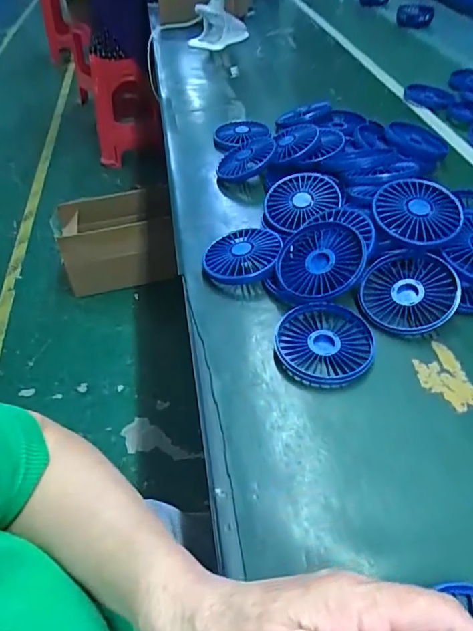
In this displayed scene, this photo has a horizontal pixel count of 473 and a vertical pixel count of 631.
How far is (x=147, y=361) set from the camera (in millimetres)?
1271

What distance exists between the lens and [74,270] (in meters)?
1.437

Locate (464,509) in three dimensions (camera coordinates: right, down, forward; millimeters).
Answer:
(154, 131, 302)

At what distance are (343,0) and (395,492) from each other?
1639 mm

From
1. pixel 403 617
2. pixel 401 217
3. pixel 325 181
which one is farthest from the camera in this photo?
pixel 325 181

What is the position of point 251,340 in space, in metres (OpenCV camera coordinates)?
(0.014, 0.023, 0.415)

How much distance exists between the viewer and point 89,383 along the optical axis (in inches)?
49.03

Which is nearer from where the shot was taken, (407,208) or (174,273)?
(407,208)

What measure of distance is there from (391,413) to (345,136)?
0.426 m

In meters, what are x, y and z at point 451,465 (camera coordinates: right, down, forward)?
(0.156, 0.109, 0.323)

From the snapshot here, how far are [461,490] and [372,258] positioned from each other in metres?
0.229

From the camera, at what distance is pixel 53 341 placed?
1.388 m

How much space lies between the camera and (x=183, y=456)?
1.120 metres

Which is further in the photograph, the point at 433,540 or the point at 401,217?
the point at 401,217

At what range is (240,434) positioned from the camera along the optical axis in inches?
13.80

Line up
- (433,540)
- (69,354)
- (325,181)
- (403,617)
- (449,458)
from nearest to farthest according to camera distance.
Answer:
(403,617), (433,540), (449,458), (325,181), (69,354)

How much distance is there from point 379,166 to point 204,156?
0.257 m

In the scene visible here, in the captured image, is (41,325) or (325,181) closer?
(325,181)

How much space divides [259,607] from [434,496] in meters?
0.188

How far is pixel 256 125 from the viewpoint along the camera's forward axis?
0.682 meters

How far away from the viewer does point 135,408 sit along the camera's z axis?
1191 millimetres

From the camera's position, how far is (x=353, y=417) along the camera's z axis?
357mm

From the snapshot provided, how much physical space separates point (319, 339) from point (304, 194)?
0.633 ft
